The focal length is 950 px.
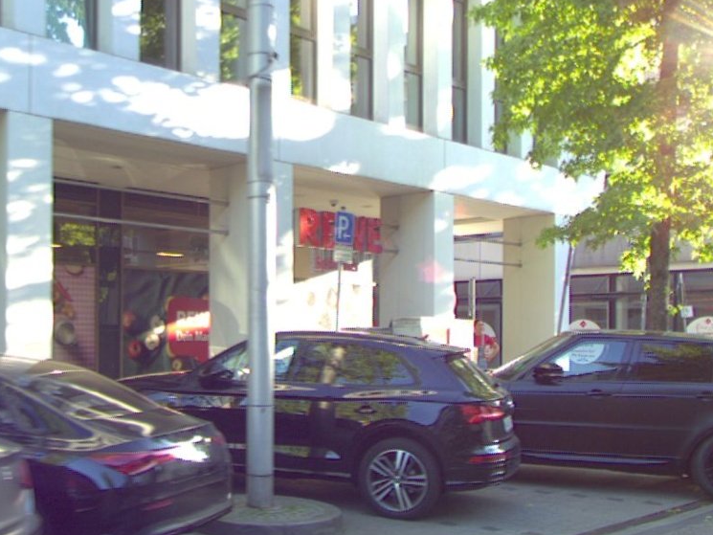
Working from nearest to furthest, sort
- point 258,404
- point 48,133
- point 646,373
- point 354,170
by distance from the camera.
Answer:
point 258,404, point 48,133, point 646,373, point 354,170

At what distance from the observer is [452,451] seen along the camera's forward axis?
8.81 m

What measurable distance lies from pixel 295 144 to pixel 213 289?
221 cm

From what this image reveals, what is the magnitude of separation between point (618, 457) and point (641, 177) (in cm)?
375

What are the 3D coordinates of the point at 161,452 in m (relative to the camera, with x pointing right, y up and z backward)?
(-1.25, -1.15, -6.02)

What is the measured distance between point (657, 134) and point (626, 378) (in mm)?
3351

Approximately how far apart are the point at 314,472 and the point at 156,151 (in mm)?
5101

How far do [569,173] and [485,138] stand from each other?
2911 mm

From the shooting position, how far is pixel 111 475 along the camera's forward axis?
18.9ft

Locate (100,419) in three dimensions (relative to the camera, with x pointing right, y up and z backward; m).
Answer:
(-1.66, -0.95, -6.02)

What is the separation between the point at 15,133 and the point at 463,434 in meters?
5.36

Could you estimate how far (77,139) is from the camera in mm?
11427

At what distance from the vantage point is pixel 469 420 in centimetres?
895

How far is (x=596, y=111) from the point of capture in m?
13.4

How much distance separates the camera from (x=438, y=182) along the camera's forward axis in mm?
15990

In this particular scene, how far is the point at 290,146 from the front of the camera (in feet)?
43.2

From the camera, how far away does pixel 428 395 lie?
8.95 meters

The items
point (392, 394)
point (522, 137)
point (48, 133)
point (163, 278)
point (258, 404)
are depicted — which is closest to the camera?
point (258, 404)

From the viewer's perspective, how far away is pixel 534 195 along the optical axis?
60.2 feet

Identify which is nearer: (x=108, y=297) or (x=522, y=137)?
(x=108, y=297)

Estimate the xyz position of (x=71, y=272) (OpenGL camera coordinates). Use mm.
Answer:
(-4451, -36, -14505)

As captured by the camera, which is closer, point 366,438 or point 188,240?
point 366,438

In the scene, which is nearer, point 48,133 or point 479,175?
point 48,133
